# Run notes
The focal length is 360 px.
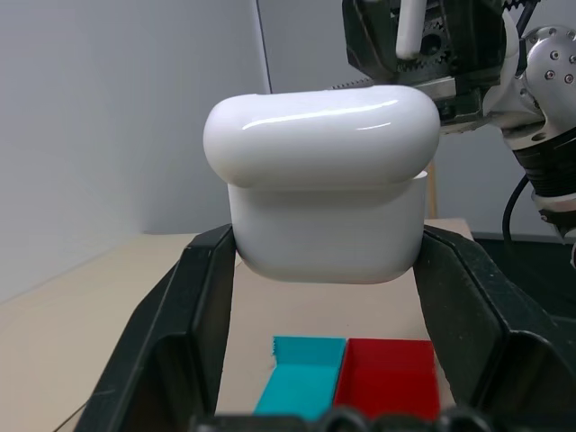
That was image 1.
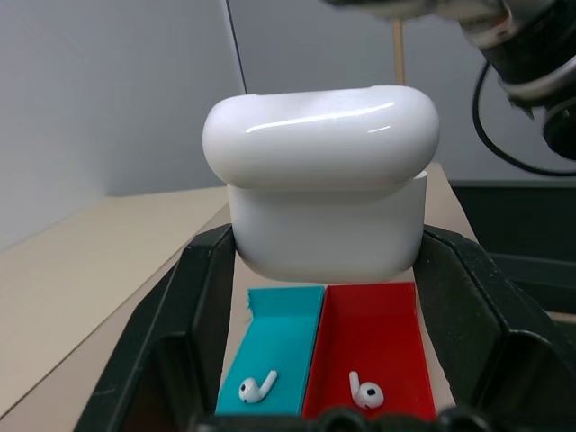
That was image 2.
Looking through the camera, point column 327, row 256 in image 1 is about 8.8 centimeters away.
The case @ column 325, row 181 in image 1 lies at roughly 7.3 centimeters from the camera.
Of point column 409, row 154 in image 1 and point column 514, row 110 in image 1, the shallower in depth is point column 409, row 154 in image 1.
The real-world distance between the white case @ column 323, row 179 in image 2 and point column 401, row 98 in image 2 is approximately 2.3 centimeters.
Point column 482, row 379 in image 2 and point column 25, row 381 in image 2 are 37.5 centimeters apart.
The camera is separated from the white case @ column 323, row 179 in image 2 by 7.5 centimeters.
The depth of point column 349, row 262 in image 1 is 8.8 centimeters.
